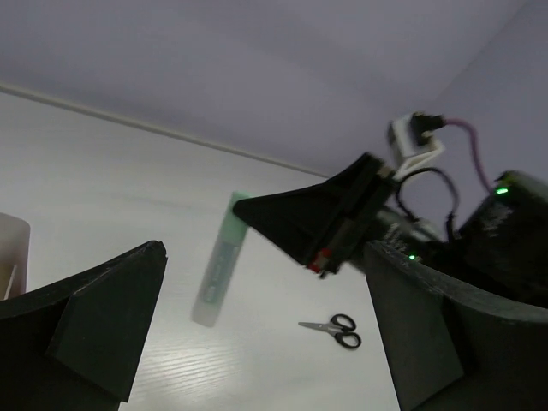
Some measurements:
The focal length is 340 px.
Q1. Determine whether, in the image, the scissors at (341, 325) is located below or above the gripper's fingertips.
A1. Below

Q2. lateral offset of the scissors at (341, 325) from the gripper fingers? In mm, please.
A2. 111 mm right

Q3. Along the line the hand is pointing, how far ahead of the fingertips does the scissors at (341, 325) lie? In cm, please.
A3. Around 11.3 cm

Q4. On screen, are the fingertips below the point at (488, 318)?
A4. No

